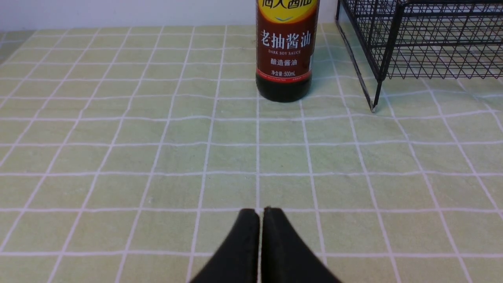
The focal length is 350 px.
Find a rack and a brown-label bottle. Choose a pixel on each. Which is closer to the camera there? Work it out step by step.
Rack: at (414, 26), depth ~ 51.1 cm
Brown-label bottle: at (287, 17), depth ~ 33.3 cm
Compare the depths: 33.3 < 51.1
Answer: brown-label bottle
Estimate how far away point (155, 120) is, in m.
0.38
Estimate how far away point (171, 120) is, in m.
0.38
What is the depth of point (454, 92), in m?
0.41
